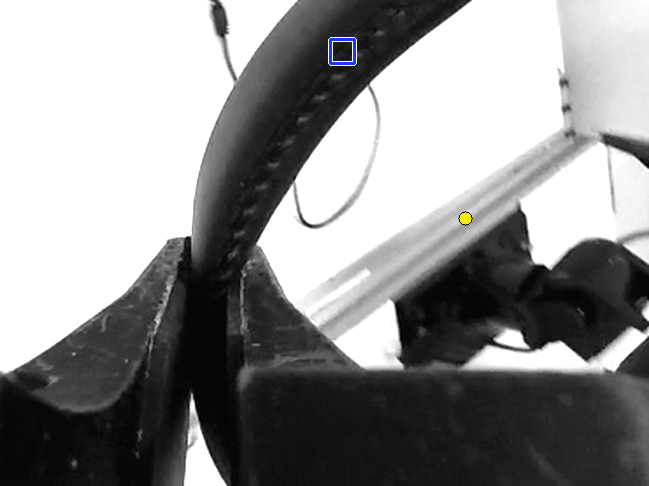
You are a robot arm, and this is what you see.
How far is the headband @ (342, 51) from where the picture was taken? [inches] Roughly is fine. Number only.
4
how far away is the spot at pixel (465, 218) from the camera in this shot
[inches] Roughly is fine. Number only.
25
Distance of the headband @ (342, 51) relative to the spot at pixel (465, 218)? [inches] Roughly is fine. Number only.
22
